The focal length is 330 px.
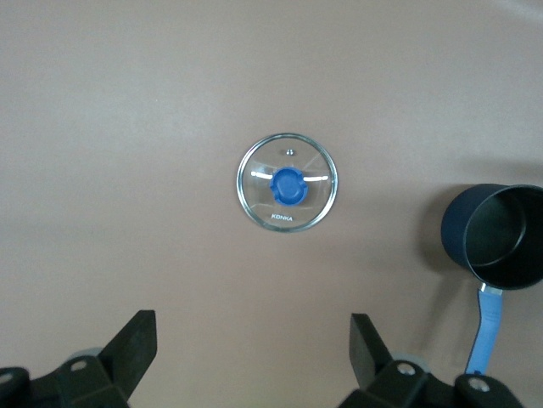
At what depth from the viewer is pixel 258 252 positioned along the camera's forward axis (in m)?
0.593

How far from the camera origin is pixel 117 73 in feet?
1.782

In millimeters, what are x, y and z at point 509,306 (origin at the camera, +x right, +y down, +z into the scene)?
(443, 186, 613)

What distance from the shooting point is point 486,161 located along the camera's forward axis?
574mm

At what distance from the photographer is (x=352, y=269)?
601 millimetres

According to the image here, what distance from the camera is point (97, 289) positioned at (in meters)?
0.600

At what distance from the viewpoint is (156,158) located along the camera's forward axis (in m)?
0.566

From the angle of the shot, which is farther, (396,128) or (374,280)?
(374,280)

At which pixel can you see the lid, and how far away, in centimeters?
[287, 182], 51.6 centimeters

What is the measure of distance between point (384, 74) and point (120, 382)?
0.572m

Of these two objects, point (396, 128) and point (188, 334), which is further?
point (188, 334)

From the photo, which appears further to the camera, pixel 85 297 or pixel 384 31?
pixel 85 297

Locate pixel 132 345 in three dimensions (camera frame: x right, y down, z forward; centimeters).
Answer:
(-5.4, 5.3, 12.5)

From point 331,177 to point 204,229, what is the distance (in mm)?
241

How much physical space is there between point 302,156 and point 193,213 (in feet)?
0.709

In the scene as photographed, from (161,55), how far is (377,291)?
55.8 centimetres

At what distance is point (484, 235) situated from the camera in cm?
59.1

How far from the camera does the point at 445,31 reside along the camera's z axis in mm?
542
